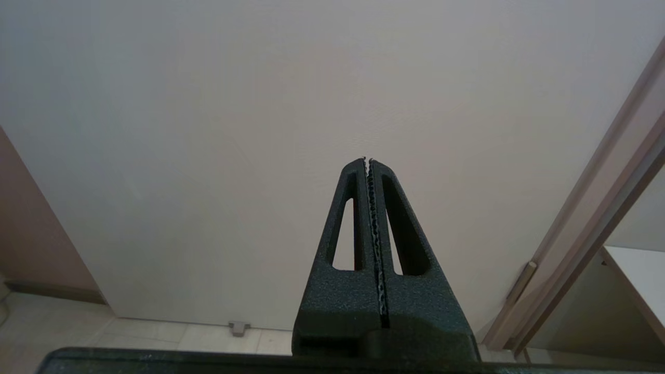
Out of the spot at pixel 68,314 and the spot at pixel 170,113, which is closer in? The spot at pixel 170,113
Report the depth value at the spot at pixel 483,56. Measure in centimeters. About 41.5cm
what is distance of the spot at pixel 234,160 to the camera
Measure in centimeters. About 53.7cm
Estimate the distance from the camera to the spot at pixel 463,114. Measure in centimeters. About 46.2cm
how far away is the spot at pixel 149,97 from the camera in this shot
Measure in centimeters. About 48.3cm
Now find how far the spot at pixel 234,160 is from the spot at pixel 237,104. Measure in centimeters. About 9.8cm
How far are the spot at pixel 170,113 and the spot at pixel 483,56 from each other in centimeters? About 44.3cm
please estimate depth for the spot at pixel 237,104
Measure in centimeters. About 47.9cm
